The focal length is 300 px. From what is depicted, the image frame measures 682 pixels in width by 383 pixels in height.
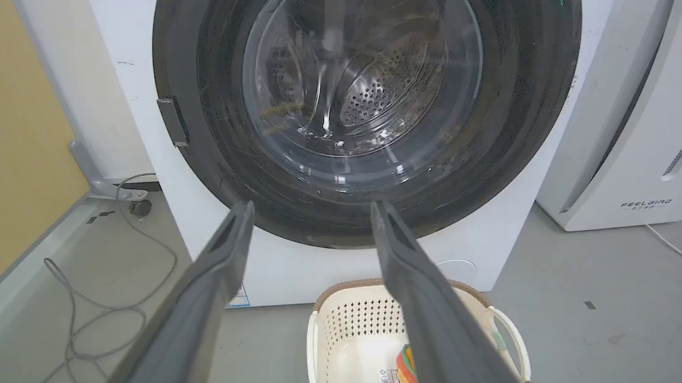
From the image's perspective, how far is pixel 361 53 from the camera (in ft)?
1.34

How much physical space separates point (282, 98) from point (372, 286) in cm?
35.6

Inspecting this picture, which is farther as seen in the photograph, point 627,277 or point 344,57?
point 627,277

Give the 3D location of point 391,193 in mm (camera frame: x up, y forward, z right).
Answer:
(-4, 470, 76)

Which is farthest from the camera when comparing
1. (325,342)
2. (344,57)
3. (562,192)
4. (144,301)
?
(562,192)

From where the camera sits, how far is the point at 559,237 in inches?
33.30

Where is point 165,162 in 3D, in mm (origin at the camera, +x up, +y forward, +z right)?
(42, 419, -257)

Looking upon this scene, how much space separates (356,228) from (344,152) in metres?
0.12

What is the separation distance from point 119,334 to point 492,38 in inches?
34.58

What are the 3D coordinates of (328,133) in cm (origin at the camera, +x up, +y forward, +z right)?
(9.0, 46.9, -2.2)

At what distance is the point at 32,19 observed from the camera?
691 mm

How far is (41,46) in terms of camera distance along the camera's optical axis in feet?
2.41

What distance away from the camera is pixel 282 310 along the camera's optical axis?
661 millimetres

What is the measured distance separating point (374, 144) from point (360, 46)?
0.15m

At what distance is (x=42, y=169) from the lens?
764 millimetres

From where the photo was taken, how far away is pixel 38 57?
29.63 inches

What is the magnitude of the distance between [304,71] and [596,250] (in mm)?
877

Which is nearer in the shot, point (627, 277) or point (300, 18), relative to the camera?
point (300, 18)

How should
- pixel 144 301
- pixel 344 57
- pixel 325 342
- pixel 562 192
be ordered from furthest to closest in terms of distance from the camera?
pixel 562 192 > pixel 144 301 > pixel 325 342 > pixel 344 57

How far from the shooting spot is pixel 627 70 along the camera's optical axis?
0.62 metres

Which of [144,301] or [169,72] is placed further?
[144,301]

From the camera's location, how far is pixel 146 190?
992mm

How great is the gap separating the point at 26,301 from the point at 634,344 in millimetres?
1402
